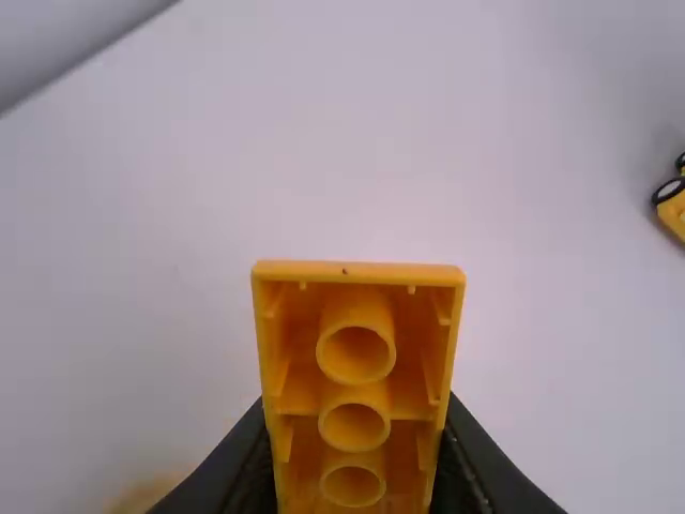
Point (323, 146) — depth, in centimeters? Estimated at 27.7 cm.
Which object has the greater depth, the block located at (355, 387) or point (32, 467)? I think point (32, 467).
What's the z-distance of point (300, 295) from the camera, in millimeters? That's 71 mm.
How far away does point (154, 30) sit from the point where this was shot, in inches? I'd estimate 10.7 in.
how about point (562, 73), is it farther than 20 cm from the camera Yes.
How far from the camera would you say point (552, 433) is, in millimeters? Roughly 265 mm.
